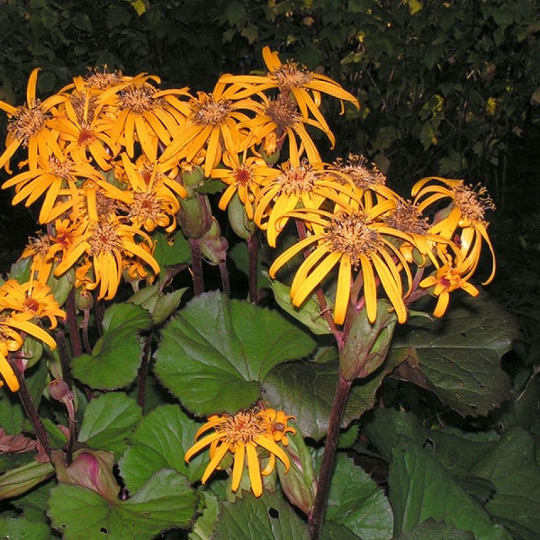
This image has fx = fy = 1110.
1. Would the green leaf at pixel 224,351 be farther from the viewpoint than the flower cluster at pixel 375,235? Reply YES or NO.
YES.
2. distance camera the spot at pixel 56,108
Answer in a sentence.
The estimated depth of the spot at pixel 56,108 from the camera is 878 mm.
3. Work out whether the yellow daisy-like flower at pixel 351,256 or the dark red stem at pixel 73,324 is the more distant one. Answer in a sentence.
Looking at the yellow daisy-like flower at pixel 351,256 and the dark red stem at pixel 73,324, the one further back is the dark red stem.
